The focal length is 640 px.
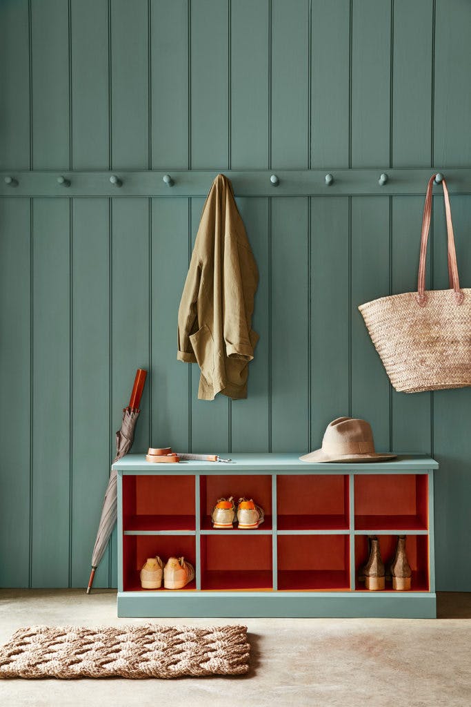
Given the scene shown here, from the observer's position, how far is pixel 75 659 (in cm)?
208

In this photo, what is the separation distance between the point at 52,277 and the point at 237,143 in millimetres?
1037

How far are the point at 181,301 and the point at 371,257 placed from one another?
2.88 feet

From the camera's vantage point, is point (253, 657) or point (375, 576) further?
point (375, 576)

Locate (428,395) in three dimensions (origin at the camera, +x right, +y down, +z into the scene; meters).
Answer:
(0.86, 0.19, 2.85)

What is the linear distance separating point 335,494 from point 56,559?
1292 mm

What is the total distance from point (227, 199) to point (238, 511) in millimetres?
1315

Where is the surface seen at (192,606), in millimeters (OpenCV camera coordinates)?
(-168, 994, 2504)

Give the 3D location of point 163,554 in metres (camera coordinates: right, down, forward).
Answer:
(-0.32, 0.90, 2.84)

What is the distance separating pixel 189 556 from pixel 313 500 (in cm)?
61

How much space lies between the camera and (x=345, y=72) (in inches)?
113

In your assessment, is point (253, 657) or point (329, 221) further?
point (329, 221)

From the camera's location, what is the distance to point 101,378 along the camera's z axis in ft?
9.49

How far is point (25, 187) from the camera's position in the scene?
2.88 m

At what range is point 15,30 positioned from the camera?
290 centimetres

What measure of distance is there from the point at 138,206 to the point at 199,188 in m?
0.29

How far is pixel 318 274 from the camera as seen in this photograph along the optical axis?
2.88 m

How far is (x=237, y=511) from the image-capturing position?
2.65m

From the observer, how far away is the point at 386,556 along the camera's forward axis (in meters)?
2.80

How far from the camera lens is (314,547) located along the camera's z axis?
2834mm
